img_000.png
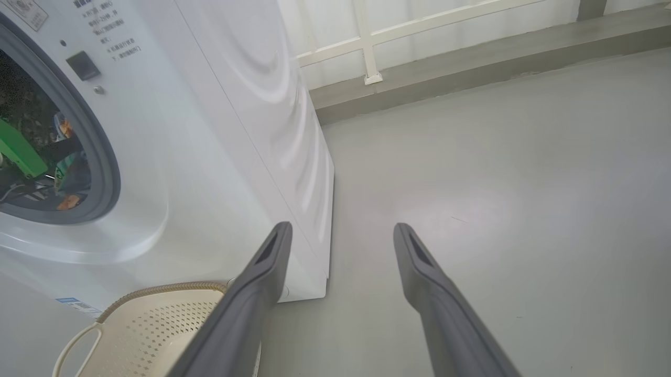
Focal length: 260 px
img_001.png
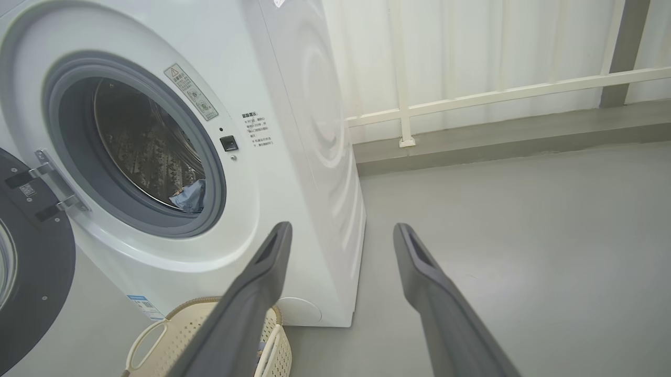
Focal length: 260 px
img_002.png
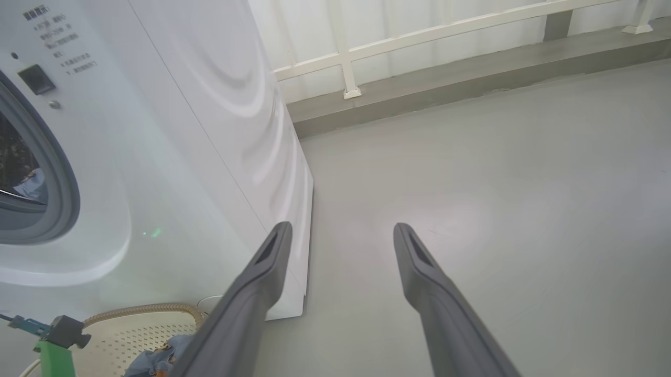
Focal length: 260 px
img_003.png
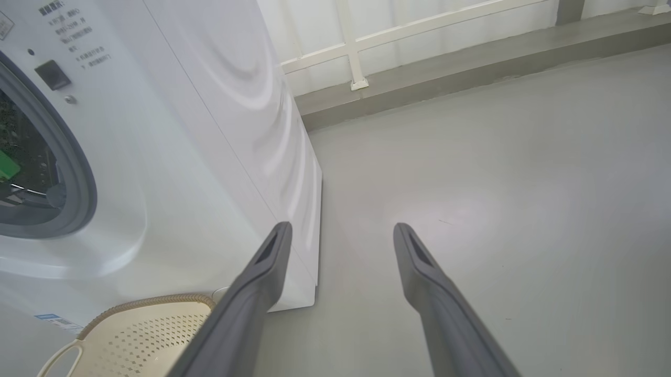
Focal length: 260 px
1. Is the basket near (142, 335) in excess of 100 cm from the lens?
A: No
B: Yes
A: No
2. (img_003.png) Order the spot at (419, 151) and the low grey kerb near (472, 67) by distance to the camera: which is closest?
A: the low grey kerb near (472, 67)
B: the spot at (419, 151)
B: the spot at (419, 151)
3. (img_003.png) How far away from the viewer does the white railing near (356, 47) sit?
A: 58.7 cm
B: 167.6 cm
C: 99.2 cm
C: 99.2 cm
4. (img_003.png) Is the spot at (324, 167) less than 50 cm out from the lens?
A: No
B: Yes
A: No
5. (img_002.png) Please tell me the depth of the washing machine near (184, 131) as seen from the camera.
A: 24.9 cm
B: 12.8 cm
A: 24.9 cm
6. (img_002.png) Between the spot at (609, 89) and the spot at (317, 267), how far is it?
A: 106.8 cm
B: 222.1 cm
A: 106.8 cm
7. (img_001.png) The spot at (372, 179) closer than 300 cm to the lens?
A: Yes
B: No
A: Yes
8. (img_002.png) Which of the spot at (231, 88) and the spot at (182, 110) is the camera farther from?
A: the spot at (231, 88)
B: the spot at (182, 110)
A: the spot at (231, 88)
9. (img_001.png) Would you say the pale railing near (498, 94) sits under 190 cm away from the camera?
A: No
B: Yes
B: Yes
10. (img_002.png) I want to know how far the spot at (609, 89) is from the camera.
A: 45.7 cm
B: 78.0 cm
B: 78.0 cm
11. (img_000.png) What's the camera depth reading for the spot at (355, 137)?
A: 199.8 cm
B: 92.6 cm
B: 92.6 cm
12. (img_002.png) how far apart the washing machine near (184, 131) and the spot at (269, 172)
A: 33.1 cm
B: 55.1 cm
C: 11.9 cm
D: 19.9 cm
D: 19.9 cm
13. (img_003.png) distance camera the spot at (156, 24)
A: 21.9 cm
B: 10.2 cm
A: 21.9 cm
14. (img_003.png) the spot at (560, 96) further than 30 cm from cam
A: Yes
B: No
A: Yes
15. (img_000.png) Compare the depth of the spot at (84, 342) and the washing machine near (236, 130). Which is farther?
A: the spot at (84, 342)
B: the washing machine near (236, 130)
A: the spot at (84, 342)
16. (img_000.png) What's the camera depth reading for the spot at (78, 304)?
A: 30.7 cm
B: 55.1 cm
B: 55.1 cm
